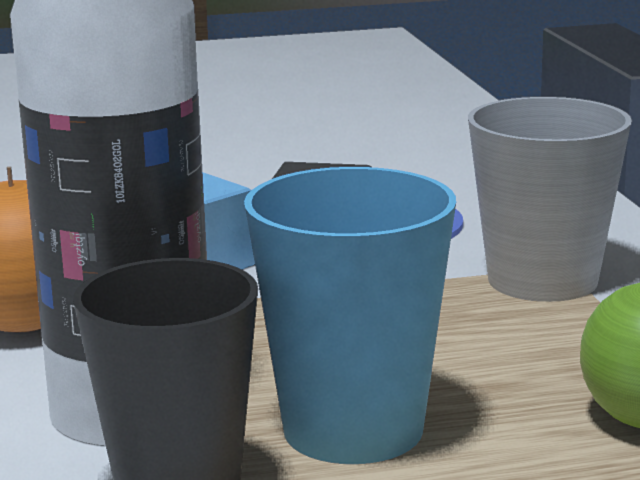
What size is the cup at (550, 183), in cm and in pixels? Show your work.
True size ≈ 11.8 cm
Endpoints: (550, 97), (550, 301)
Apparent size = 301 - 97 = 204 px
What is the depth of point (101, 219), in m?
0.58
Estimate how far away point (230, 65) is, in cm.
128.5
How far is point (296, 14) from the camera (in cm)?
513.4
